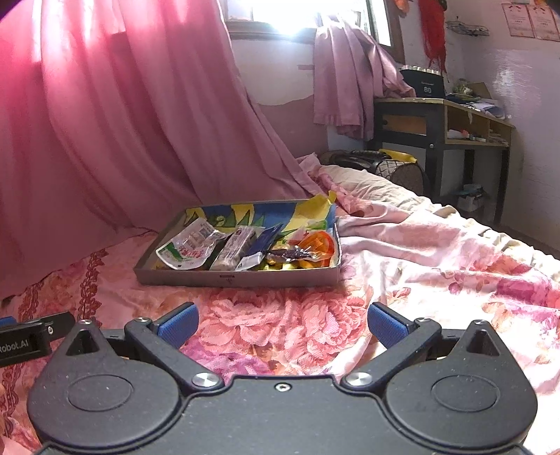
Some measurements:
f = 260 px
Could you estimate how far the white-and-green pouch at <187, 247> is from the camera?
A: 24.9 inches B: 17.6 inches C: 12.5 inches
B
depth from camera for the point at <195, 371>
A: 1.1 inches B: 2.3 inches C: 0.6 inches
B
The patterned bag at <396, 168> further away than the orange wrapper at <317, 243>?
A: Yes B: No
A
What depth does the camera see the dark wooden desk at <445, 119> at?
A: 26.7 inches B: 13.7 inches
A
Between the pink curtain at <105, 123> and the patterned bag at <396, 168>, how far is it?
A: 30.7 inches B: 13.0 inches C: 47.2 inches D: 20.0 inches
A
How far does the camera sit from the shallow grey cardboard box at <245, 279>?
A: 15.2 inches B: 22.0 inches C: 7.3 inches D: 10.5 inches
A
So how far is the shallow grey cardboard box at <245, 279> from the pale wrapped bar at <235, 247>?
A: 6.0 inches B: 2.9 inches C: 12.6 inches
B
